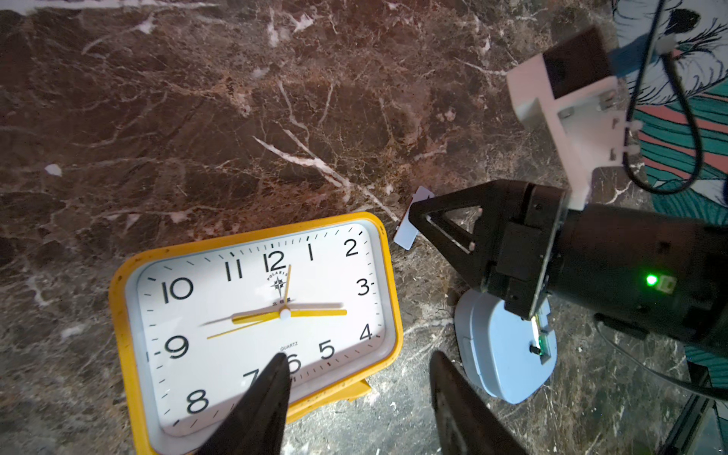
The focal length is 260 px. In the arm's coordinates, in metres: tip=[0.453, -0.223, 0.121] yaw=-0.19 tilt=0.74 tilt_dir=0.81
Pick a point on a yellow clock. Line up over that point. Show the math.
Yellow clock: at (221, 302)
Spot straight below the gripper: (307, 322)
Error right in the image: about -0.048 m
Error up in the image: about 0.015 m
Image right, in the arm's axes = (cos(yaw), sin(yaw)) = (cos(-0.19), sin(-0.19)) = (0.982, -0.189)
Image up, in the arm's axes = (-sin(yaw), cos(yaw)) = (0.189, 0.982)
Move = error right * image right + error up * image up = -0.048 * (0.982, -0.189) + 0.015 * (0.189, 0.982) = (-0.044, 0.024) m
Target = tip + move = (0.453, -0.223) + (-0.044, 0.024) = (0.409, -0.199) m
Length of the move = sqrt((-0.044)^2 + 0.024^2) = 0.050 m
Lined up before moving (within 0.02 m)? 0.050 >= 0.02, so no
